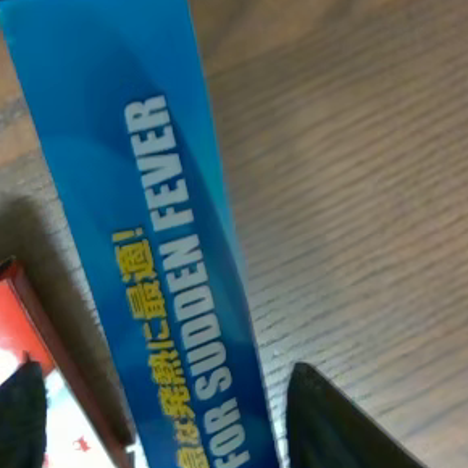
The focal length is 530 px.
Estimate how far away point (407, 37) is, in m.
0.17
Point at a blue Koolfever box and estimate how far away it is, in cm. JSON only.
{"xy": [97, 23], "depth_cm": 6.7}
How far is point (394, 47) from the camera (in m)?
0.17
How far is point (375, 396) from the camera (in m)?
0.20
